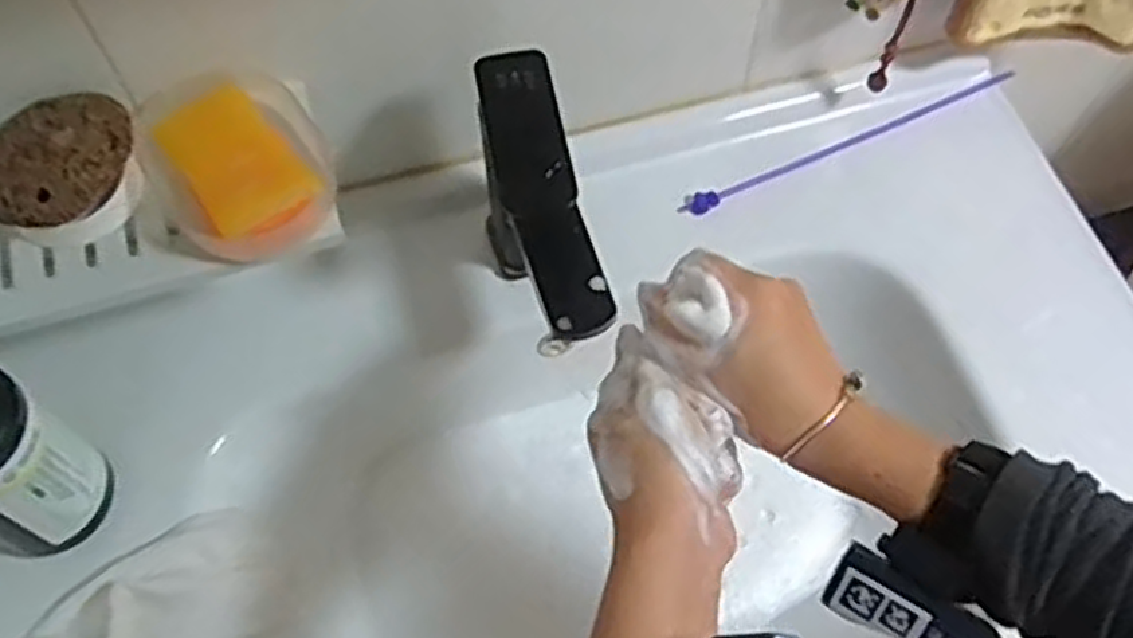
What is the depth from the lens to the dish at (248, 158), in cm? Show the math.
Opposite edges: (142, 168), (330, 168)
Actual size across the line of sight ≈ 10.5 cm
Size in pixels = 330 - 142 = 188 px
Focal length ≈ 1000 px
Depth = focal length · actual size / size in pixels = 1000 · 10.5 / 188 = 55.9 cm
